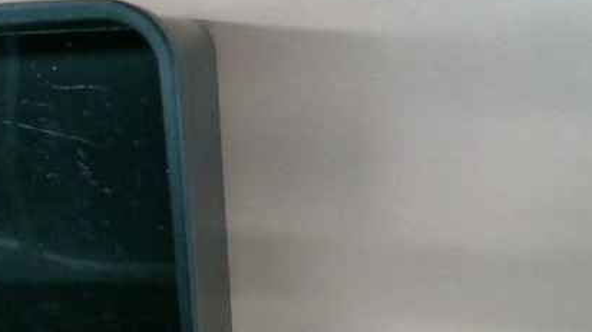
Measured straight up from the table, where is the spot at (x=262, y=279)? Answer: 0.0 cm.
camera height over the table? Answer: 21.0 cm.
